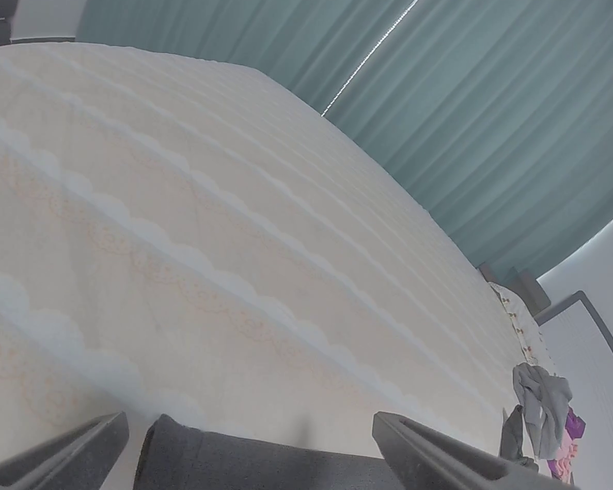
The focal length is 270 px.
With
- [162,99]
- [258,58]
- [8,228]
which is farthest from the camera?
[258,58]

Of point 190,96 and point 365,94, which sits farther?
point 365,94

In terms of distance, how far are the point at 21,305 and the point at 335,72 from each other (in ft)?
4.851

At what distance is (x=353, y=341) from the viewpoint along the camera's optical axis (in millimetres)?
192

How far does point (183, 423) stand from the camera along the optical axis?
0.081 m

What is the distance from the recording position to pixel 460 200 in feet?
4.769

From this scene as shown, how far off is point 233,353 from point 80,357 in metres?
0.069

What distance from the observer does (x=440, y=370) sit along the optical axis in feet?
0.878

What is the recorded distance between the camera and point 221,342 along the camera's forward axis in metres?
0.119

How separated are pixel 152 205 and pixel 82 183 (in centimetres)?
4.5

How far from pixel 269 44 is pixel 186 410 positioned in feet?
5.113

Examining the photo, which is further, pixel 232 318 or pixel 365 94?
pixel 365 94

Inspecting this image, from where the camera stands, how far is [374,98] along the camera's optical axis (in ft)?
4.153

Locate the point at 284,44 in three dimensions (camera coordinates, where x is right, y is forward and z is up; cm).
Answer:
(-6.8, 119.9, 100.2)

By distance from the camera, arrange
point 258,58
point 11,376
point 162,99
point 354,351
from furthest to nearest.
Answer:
point 258,58 → point 162,99 → point 354,351 → point 11,376

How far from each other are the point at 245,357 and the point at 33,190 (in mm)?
148

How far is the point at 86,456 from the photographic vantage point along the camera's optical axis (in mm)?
42

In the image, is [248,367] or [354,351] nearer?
[248,367]

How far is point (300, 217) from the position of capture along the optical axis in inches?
10.43

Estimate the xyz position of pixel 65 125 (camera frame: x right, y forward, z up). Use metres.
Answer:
(-0.170, 0.144, 0.098)

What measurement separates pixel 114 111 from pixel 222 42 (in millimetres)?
1424

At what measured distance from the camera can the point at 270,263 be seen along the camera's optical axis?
18.6 centimetres

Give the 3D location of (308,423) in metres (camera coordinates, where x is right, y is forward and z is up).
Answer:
(0.004, 0.120, -0.091)
